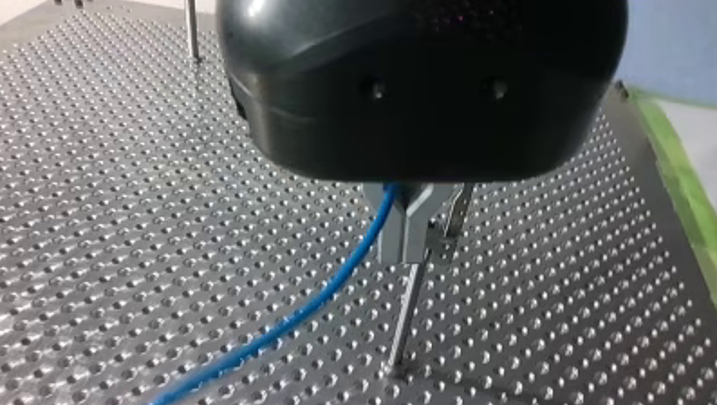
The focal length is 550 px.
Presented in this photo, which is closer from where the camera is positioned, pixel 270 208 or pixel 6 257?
pixel 6 257

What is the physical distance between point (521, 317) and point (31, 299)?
342 mm

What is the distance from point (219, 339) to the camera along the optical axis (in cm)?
35.9

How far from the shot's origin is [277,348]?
360mm

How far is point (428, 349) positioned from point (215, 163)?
0.880 feet

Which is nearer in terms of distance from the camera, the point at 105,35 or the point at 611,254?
the point at 611,254

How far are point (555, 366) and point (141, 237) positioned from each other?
1.048 ft

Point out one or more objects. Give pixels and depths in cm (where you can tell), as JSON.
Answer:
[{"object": "cable", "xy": [353, 263]}, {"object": "thin post", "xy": [407, 313], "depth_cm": 32.2}, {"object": "perforated table", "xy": [109, 212], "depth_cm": 44.8}]

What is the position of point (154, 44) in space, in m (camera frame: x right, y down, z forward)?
(-0.259, -0.200, 0.708)

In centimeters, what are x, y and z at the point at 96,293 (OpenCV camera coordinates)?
(-18.0, 6.3, 37.8)

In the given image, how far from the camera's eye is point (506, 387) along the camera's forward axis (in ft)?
1.162

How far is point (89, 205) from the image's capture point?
0.450m

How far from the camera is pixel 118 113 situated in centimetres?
56.7

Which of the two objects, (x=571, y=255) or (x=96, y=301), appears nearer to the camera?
(x=96, y=301)

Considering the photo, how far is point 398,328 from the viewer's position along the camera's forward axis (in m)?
0.333

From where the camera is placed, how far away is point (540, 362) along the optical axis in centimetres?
37.4

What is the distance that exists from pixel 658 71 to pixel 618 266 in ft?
1.569

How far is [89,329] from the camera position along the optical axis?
1.163 feet
